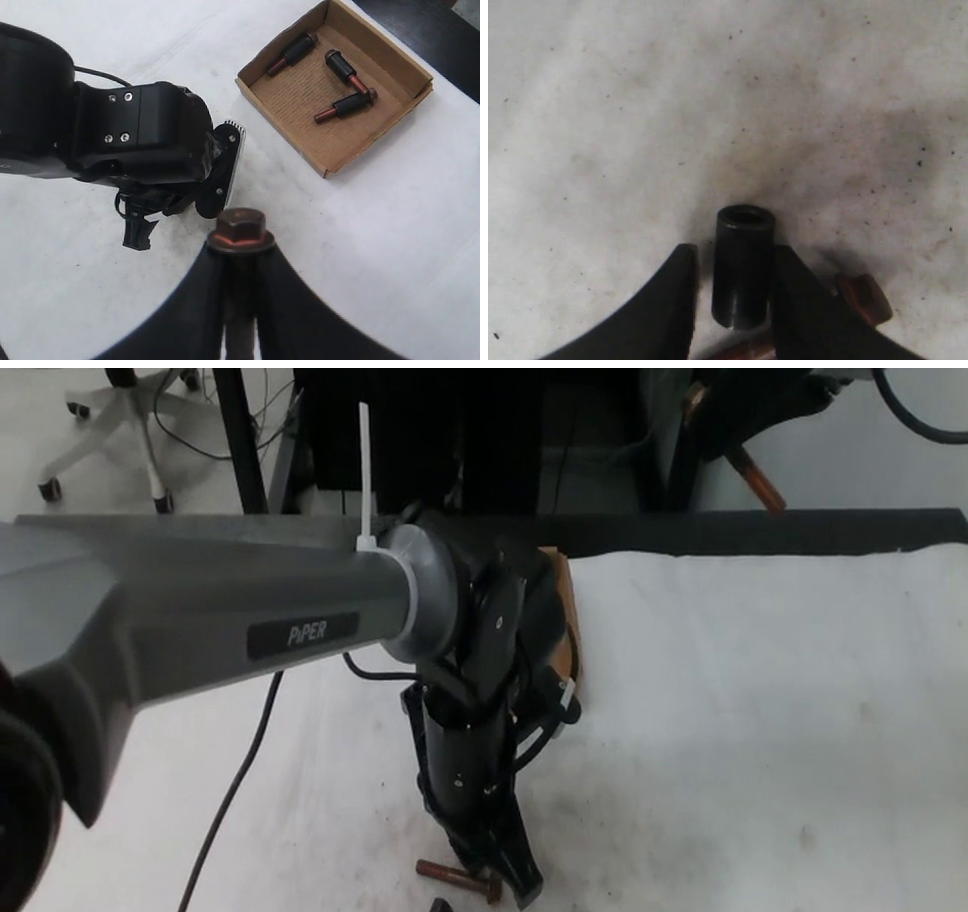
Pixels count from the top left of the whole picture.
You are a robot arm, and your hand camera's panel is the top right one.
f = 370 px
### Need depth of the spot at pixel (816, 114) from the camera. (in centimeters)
Estimated at 11.1cm.

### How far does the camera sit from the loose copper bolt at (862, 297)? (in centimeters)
The depth is 10.9cm.

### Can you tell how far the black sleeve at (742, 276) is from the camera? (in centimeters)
10.8cm, roughly.

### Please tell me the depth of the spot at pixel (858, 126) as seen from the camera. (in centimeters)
Looks like 11.0cm.

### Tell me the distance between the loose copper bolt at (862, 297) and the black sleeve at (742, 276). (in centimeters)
The distance is about 3.5cm.

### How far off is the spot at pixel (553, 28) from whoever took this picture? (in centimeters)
Somewhere near 11.3cm.

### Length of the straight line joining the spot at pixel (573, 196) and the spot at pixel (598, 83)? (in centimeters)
Roughly 3.9cm.

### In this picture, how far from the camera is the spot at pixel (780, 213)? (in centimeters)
Looks like 11.9cm.

